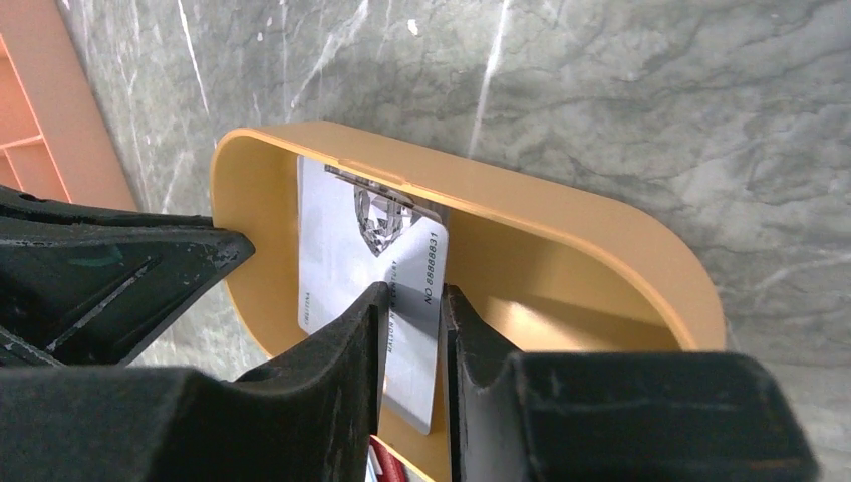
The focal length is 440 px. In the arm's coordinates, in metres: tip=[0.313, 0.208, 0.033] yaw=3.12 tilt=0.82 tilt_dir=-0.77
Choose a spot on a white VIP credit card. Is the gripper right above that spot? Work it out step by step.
White VIP credit card: at (373, 238)
Where the gripper would land: (416, 293)
Offset right in the image ~ -0.013 m
Offset up in the image ~ 0.019 m
Image right, in the arm's axes = (cos(yaw), sin(yaw)) = (cos(3.12), sin(3.12)) = (-1.000, 0.022)
Image up, in the arm's axes = (-sin(yaw), cos(yaw)) = (-0.022, -1.000)
Move = offset right * image right + offset up * image up = -0.013 * (-1.000, 0.022) + 0.019 * (-0.022, -1.000) = (0.013, -0.019) m
Goal = tip + move = (0.313, 0.208) + (0.013, -0.019) = (0.326, 0.189) m
Distance to move = sqrt(0.013**2 + (-0.019)**2) = 0.023 m
Lined up (within 0.02 m)? 0.023 >= 0.02, so no
